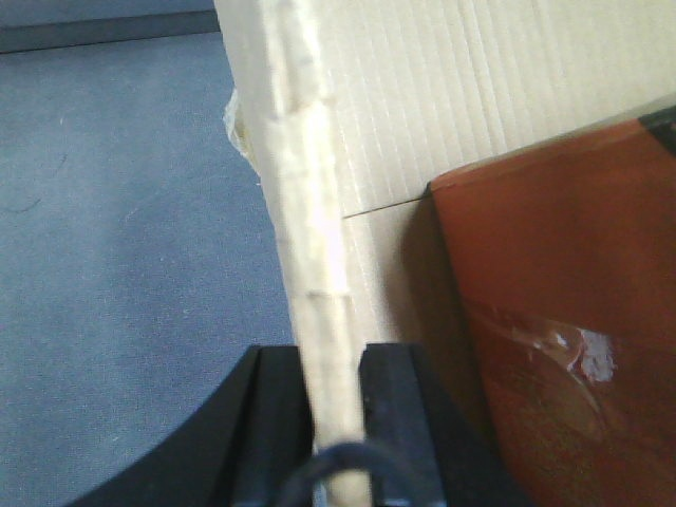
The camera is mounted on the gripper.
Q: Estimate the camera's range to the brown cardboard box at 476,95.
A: around 10.4 in
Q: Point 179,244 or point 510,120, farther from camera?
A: point 179,244
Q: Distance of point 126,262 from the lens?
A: around 21.4 in
